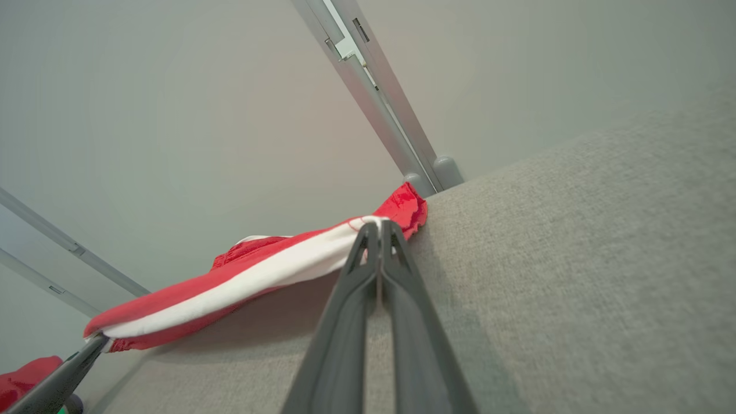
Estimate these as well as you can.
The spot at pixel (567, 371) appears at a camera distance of 3.8 in.
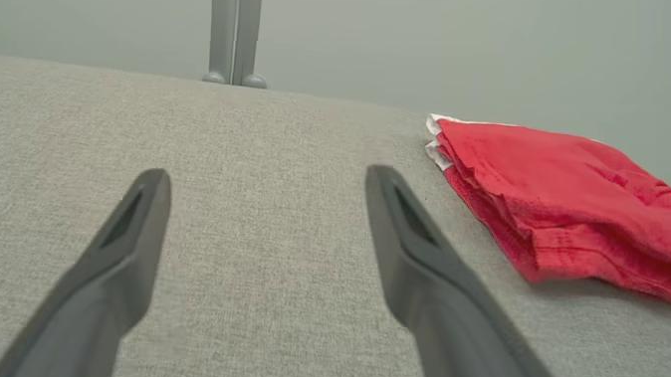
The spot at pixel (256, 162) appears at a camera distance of 13.2 in.
